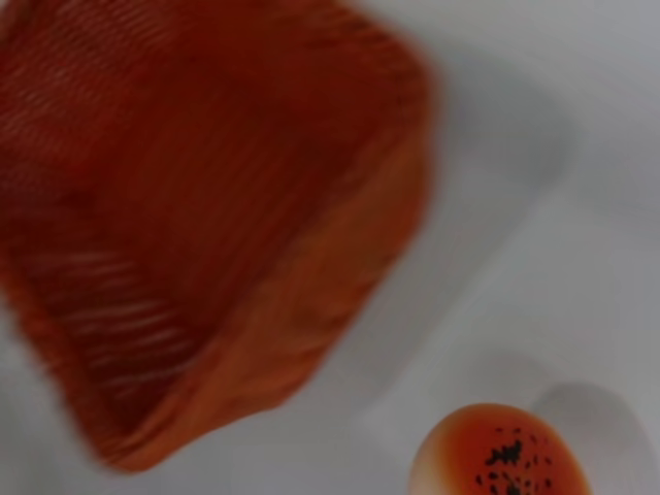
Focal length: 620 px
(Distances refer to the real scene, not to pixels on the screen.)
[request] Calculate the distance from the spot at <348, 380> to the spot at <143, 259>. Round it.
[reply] About 15 centimetres
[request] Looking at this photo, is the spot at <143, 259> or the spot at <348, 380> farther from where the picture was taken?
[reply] The spot at <143, 259>
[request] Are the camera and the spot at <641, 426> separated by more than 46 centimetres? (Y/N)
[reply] N
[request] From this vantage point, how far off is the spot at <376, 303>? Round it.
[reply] About 28 centimetres
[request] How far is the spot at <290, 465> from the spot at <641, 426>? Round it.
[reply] About 15 centimetres
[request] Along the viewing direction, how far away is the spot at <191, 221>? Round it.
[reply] About 36 centimetres
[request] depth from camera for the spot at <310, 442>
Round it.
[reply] About 29 centimetres
